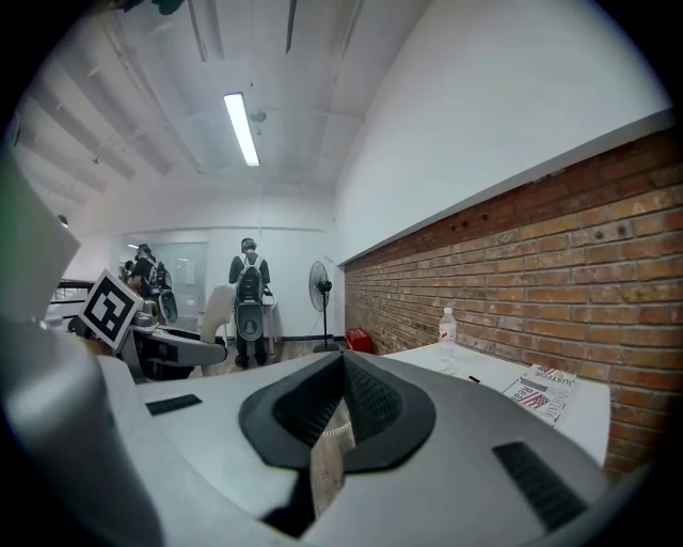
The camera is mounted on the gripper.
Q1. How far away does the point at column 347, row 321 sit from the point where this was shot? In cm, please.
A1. About 277.3 centimetres from the camera.

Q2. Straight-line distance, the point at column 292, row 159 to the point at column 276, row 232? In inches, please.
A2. Roughly 53.8 inches.

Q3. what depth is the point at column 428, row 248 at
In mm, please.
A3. About 970 millimetres from the camera.

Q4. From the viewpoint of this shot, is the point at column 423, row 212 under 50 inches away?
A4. yes

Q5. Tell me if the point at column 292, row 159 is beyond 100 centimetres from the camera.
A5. yes

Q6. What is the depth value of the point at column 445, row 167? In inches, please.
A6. Somewhere near 24.6 inches.

